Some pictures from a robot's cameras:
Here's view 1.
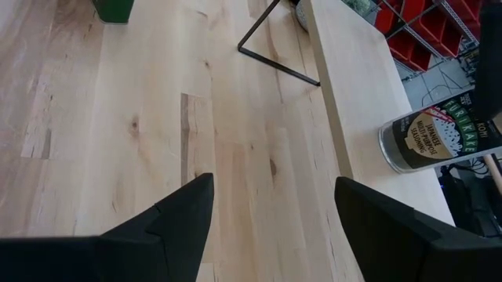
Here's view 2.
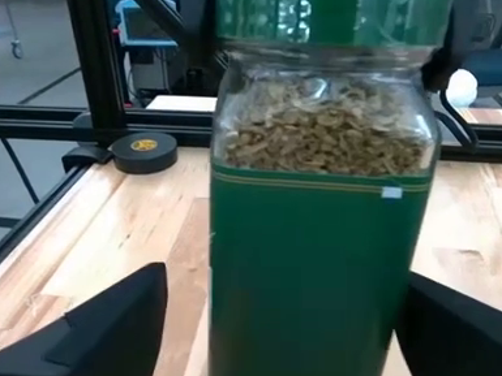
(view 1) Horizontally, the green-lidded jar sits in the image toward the left.
